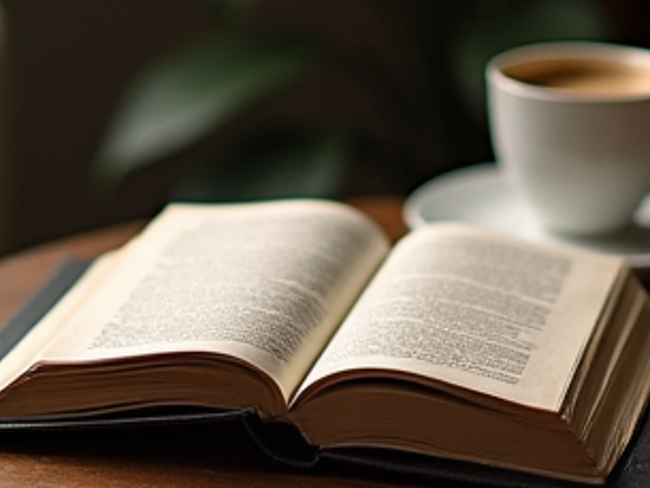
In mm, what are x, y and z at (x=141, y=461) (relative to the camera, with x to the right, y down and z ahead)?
(-83, 99, 833)

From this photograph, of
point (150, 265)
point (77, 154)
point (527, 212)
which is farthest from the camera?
point (77, 154)

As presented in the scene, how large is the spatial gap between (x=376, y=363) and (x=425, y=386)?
0.08ft

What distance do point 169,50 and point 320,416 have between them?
1343mm

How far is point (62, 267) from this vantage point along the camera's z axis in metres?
1.06

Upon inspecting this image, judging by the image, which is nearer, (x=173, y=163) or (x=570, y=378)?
(x=570, y=378)

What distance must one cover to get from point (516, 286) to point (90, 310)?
0.22m

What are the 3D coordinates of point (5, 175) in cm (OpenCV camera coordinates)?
(-30, -6, 172)

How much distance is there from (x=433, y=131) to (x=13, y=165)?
0.48 meters

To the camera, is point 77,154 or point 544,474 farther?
point 77,154

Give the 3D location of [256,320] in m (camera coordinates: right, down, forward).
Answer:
(-0.03, 0.04, 0.85)

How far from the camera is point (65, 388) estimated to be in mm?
838

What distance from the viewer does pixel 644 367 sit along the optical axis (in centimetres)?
92

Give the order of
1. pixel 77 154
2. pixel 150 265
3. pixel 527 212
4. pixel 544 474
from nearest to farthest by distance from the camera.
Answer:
pixel 544 474 → pixel 150 265 → pixel 527 212 → pixel 77 154

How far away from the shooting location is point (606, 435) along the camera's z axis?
32.8 inches

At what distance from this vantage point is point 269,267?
92 cm

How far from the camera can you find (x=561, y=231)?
42.9 inches

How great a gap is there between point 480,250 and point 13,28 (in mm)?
1056

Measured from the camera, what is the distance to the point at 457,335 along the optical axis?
2.80 feet

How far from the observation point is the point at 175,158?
2.20 meters

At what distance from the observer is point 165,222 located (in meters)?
1.02

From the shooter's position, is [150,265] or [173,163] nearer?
[150,265]

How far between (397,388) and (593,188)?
29cm
